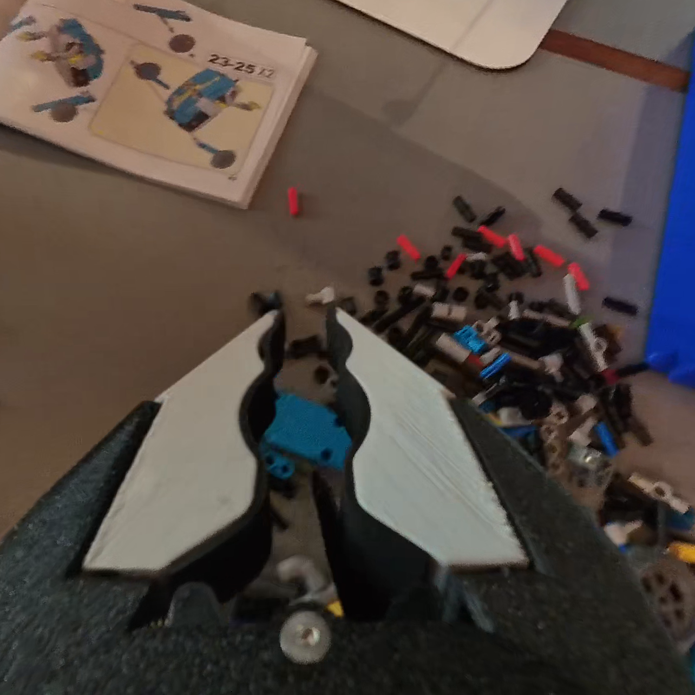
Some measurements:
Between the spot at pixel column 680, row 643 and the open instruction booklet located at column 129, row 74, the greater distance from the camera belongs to the open instruction booklet located at column 129, row 74.
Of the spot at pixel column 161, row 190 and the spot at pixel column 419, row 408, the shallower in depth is the spot at pixel column 419, row 408.
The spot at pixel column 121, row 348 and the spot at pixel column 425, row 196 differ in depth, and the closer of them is the spot at pixel column 121, row 348.
